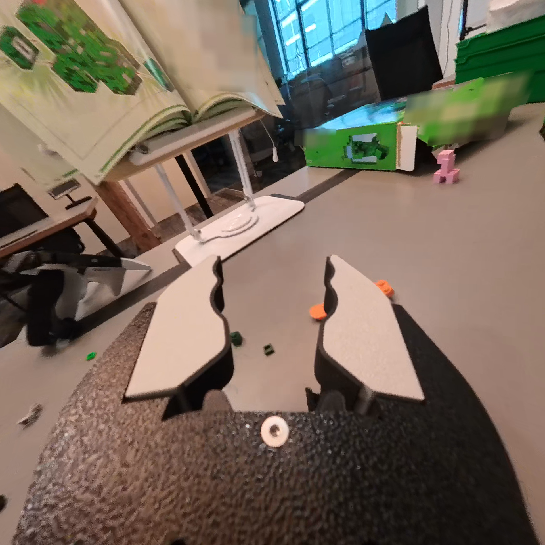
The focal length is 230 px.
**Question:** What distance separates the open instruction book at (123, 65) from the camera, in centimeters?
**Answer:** 23.2 cm

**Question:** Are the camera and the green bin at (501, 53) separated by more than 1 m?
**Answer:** nope

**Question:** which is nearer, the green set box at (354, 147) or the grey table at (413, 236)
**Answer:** the grey table

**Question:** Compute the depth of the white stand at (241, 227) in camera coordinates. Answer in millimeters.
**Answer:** 406 mm

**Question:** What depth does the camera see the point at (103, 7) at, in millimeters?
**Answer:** 234 mm

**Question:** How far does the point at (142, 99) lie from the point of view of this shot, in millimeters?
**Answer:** 235 mm

